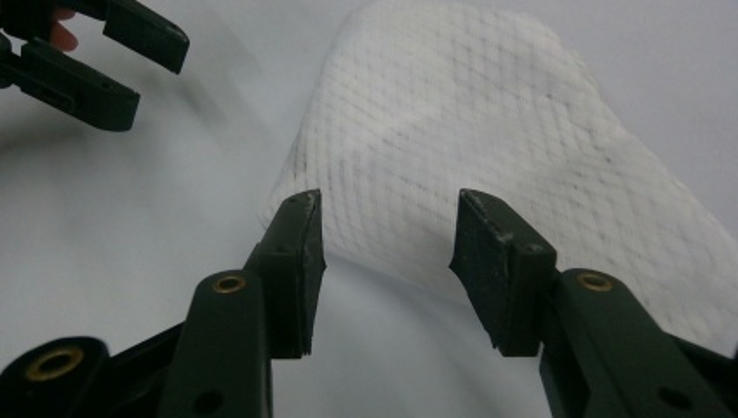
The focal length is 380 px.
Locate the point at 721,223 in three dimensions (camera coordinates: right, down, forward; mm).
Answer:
(138, 6, 147)

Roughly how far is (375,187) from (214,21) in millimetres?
200

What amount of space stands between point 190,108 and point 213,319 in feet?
0.694

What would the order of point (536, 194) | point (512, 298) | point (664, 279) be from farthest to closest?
point (536, 194)
point (664, 279)
point (512, 298)

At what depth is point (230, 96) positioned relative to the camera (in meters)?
0.235

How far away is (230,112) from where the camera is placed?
229 mm

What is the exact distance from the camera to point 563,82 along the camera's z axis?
0.188 meters

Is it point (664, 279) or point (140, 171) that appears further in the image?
point (140, 171)

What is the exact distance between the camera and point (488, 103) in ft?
0.623

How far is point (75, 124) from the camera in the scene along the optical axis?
0.257m

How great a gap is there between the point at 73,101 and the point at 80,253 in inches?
3.75

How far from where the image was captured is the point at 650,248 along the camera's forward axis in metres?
0.146

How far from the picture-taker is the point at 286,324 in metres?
0.076

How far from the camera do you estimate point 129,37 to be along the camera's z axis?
7.85 inches

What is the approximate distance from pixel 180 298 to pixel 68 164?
137 millimetres

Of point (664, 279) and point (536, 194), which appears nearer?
point (664, 279)

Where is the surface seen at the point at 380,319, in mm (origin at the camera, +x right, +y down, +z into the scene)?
(5, 47, 160)
